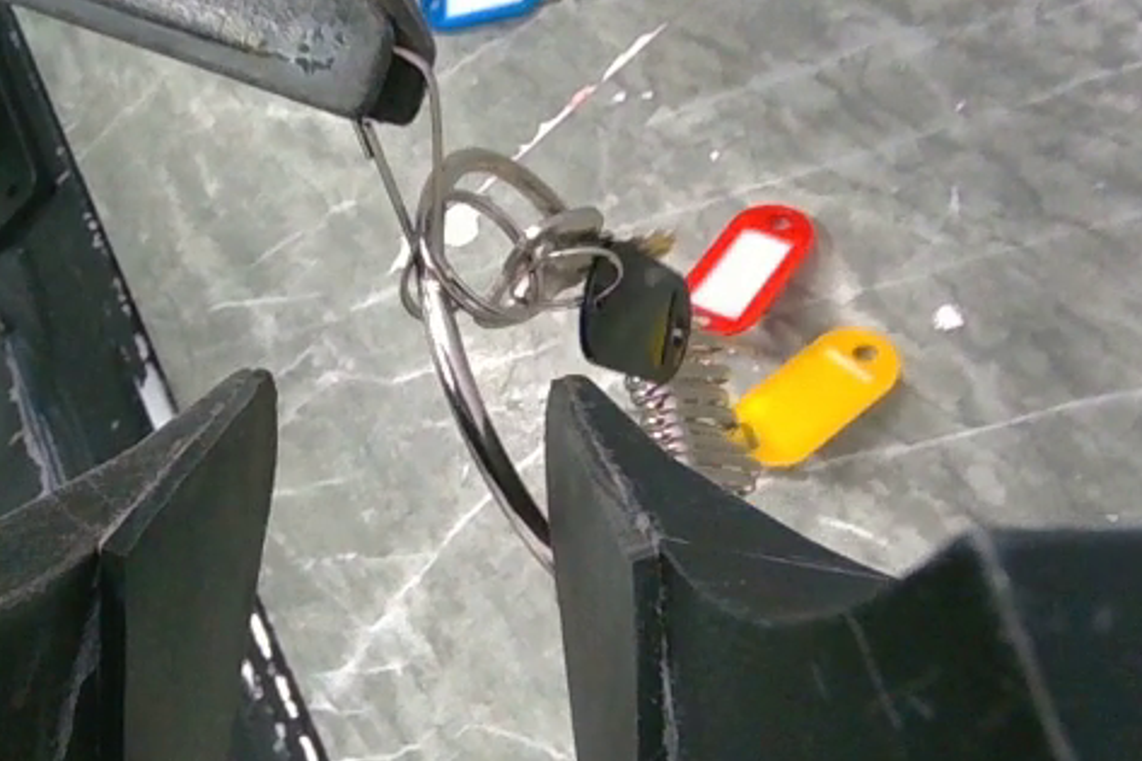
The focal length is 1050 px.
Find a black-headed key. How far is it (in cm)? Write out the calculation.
Pixel: (633, 293)
Edges: (621, 373), (652, 257)
Size in pixels = √((652 - 621)² + (373 - 257)²) = 120 px
Real size ≈ 2.1 cm
Distance from the camera = focal length · real size / size in pixels = 1050 · 2.1 / 120 = 18.4 cm
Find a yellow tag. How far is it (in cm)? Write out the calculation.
Pixel: (826, 387)
Edges: (790, 359), (843, 429)
Size in pixels = √((843 - 790)² + (429 - 359)²) = 88 px
Real size ≈ 2.0 cm
Distance from the camera = focal length · real size / size in pixels = 1050 · 2.0 / 88 = 23.9 cm
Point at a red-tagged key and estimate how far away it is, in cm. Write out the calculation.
Pixel: (749, 266)
Edges: (716, 242), (782, 291)
Size in pixels = √((782 - 716)² + (291 - 242)²) = 82 px
Real size ≈ 2.1 cm
Distance from the camera = focal length · real size / size in pixels = 1050 · 2.1 / 82 = 26.9 cm
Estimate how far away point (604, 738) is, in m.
0.087
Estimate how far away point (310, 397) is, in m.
0.353
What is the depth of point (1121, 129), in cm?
24.3
